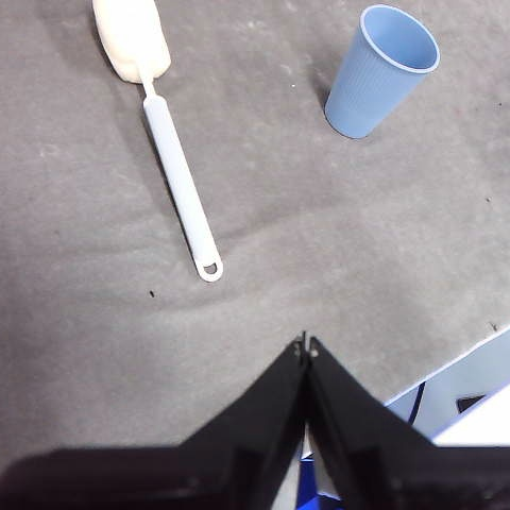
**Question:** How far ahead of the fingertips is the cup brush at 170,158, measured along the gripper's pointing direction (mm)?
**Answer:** Estimated 279 mm.

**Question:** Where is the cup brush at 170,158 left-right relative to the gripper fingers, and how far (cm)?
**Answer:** Close to 10.9 cm left.

